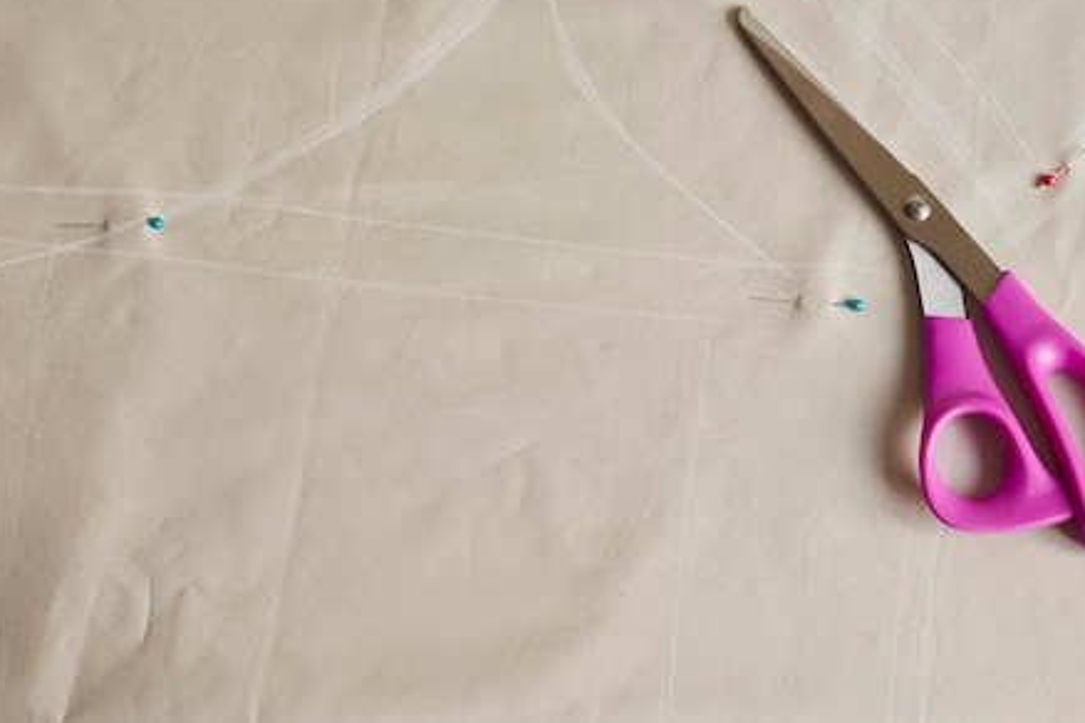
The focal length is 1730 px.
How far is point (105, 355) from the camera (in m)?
0.56
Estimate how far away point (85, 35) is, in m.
0.58
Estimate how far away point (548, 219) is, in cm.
57.6
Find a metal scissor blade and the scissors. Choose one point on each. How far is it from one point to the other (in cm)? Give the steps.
Metal scissor blade: pixel (880, 169), depth ~ 57.7 cm
Scissors: pixel (967, 360), depth ~ 56.1 cm
Difference across the image ~ 6.7 cm
Depth difference = 57.7 - 56.1 = 1.6 cm
Total distance = sqrt(difference across the image**2 + depth difference**2) = sqrt(6.7**2 + 1.6**2) = 6.9 cm
